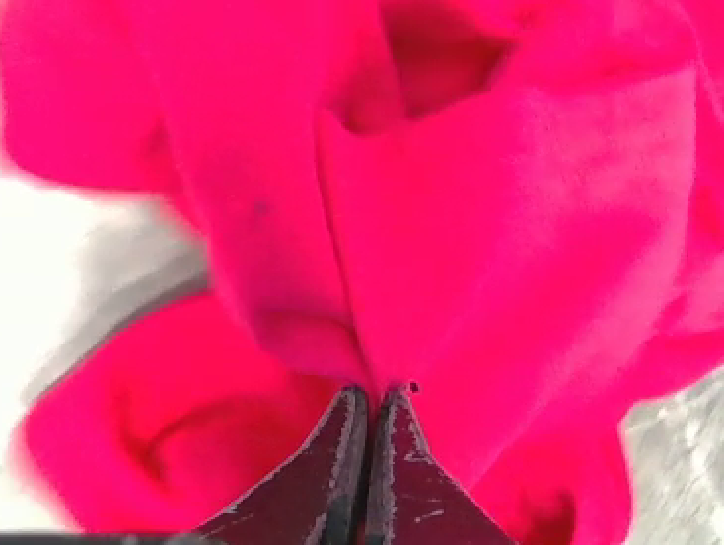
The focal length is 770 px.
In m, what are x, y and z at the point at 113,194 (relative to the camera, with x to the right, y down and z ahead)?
(-0.077, -0.024, 0.245)

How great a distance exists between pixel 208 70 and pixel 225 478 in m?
0.118

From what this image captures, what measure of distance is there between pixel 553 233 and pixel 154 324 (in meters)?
0.128

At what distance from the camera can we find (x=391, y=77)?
22.6 centimetres

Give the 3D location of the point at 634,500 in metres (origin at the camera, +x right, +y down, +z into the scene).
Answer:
(0.114, 0.095, 0.312)

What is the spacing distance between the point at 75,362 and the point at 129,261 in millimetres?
36

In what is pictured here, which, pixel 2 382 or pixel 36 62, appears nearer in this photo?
pixel 36 62

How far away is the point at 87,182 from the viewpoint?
240mm

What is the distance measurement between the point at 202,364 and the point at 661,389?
16.3cm

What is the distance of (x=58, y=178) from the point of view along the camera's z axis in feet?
0.785

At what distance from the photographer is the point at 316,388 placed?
0.780ft

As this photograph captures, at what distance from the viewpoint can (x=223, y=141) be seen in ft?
0.660

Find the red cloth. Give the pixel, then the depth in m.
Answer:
(511, 194), 0.183 m

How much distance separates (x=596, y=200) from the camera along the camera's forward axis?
192 millimetres

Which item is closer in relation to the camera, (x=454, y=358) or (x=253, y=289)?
(x=454, y=358)

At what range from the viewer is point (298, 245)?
193 mm

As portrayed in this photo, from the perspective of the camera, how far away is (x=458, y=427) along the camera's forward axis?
171 millimetres

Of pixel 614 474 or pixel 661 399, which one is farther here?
pixel 661 399
